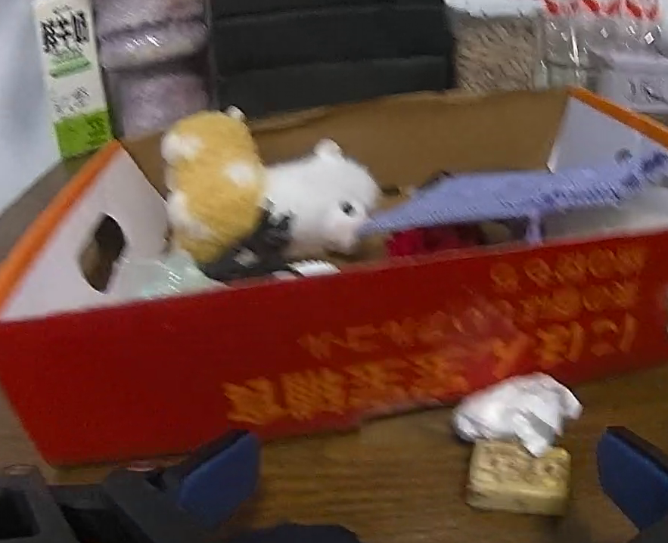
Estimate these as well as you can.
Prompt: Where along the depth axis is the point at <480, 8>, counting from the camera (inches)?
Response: About 22.2 in from the camera.

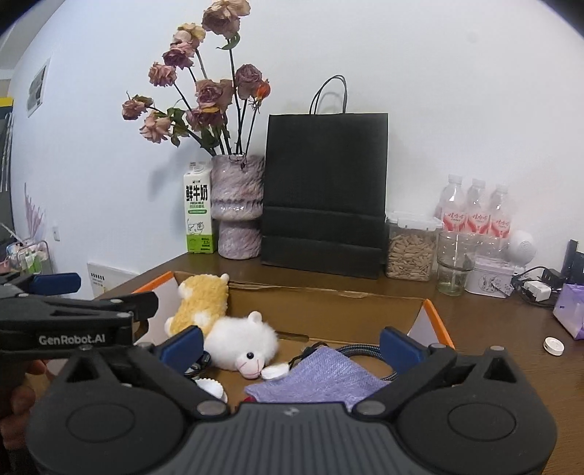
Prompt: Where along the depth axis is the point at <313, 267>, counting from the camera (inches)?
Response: About 22.3 in from the camera.

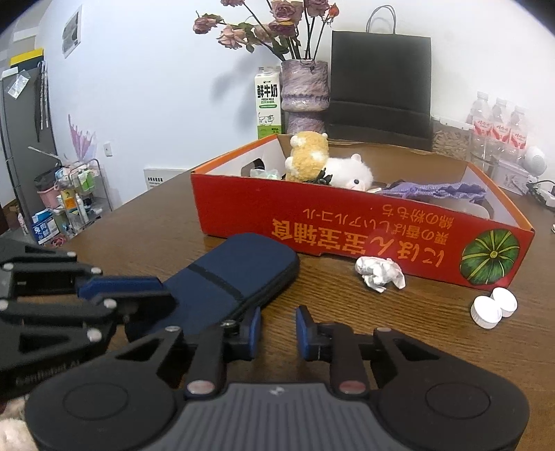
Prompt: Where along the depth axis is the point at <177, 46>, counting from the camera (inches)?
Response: About 29.0 in from the camera.

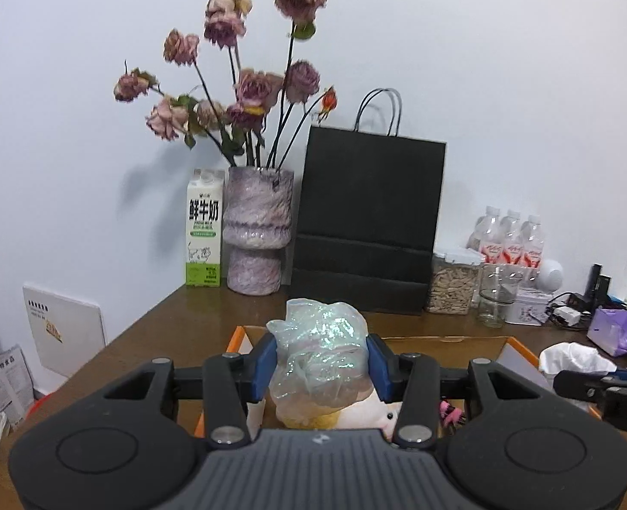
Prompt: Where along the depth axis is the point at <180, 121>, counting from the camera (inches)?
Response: About 18.1 in from the camera.

